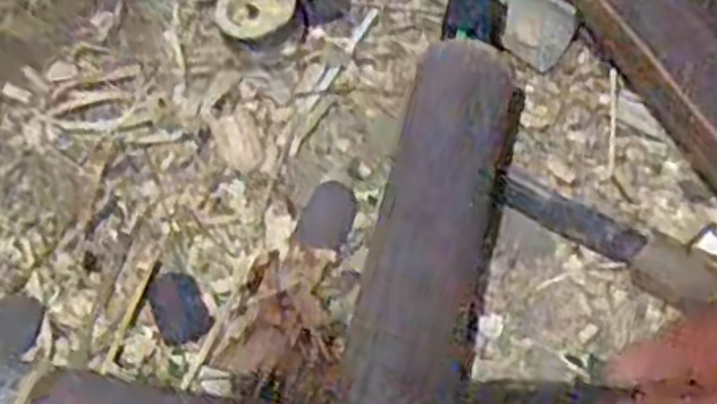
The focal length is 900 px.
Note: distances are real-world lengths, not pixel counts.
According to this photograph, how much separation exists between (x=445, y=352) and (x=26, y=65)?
465 mm

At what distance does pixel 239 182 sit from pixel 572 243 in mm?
261

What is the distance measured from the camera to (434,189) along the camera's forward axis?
71.2cm

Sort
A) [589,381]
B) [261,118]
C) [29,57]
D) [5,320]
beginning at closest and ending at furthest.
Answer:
[589,381], [5,320], [261,118], [29,57]

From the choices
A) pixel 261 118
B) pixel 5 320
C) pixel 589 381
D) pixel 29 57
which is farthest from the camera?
pixel 29 57

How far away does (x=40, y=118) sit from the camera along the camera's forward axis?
2.558ft

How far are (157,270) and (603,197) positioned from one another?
34.5 centimetres

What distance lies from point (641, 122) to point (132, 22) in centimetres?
45.6

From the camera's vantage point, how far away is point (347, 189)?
2.366ft

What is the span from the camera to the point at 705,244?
652 millimetres

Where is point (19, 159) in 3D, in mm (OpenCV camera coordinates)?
(-284, -36, 758)

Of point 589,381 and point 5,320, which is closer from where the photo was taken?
point 589,381

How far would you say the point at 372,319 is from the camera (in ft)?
2.119

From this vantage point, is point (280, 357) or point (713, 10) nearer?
point (280, 357)

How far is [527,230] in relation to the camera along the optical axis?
0.677m

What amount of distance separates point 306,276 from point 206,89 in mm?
202

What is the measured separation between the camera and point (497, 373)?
0.621 meters

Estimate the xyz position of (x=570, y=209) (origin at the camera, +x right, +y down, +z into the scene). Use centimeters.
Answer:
(16.1, 0.6, 68.4)

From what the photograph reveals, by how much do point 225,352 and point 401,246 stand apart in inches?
5.99

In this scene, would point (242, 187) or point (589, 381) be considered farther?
point (242, 187)

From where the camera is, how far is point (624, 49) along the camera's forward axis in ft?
2.352

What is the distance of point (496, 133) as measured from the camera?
727 mm

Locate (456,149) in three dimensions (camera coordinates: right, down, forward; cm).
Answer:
(7.9, -4.2, 72.6)
